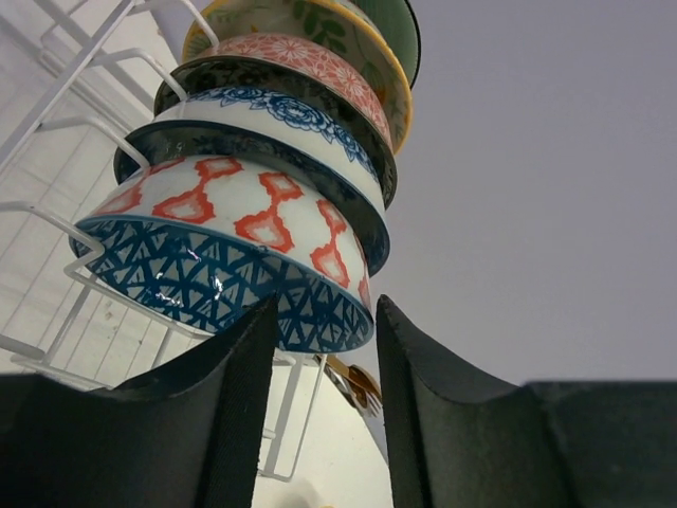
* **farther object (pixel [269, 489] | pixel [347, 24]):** pixel [269, 489]
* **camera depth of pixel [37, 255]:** 346 mm
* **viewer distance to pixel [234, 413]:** 87 mm
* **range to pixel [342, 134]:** 153 mm
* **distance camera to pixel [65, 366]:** 357 mm
